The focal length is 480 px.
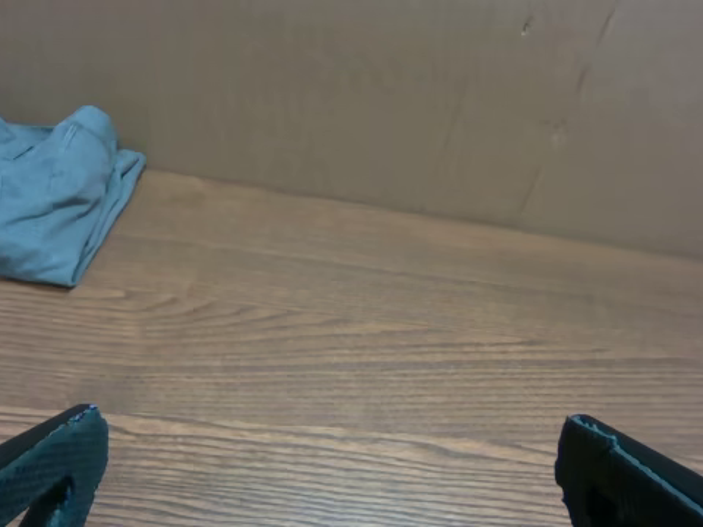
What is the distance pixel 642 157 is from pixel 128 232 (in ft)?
2.140

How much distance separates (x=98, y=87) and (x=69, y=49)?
0.045 m

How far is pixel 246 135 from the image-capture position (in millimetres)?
570

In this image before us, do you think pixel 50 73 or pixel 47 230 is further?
pixel 50 73

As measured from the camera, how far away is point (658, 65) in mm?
586

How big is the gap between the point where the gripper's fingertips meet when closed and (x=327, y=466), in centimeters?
20.7

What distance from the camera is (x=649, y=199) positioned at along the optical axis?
693mm

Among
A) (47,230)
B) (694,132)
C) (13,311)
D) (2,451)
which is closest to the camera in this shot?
(2,451)

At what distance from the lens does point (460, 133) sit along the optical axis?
1.971 feet

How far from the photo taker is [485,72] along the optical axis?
0.562 meters

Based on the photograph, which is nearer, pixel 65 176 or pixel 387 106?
pixel 65 176

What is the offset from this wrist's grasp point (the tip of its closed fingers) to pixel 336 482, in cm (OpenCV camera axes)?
(-0.5, 9.4, 18.1)

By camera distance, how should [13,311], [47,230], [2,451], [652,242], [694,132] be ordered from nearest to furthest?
1. [2,451]
2. [13,311]
3. [47,230]
4. [694,132]
5. [652,242]

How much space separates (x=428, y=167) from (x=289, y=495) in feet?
1.508

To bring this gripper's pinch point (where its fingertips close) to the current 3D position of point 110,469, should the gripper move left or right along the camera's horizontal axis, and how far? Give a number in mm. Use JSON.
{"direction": "left", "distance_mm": 125}

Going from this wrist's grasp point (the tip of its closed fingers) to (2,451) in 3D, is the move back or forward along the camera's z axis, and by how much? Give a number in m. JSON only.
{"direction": "back", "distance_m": 0.026}

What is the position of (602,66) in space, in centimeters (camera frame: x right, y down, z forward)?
(30.1, -23.7, 57.8)

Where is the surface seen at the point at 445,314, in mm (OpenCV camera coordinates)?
(89, 48, 455)

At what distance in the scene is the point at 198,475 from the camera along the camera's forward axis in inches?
10.17

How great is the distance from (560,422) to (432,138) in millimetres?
368

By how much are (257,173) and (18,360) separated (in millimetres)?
365

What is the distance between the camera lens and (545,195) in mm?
669

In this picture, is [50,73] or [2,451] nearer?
[2,451]

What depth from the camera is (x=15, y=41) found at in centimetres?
48.8

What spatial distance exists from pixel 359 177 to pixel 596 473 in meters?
0.554

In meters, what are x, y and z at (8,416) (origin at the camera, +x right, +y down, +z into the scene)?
(-0.194, 0.087, 0.260)

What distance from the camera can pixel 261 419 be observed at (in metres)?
0.301
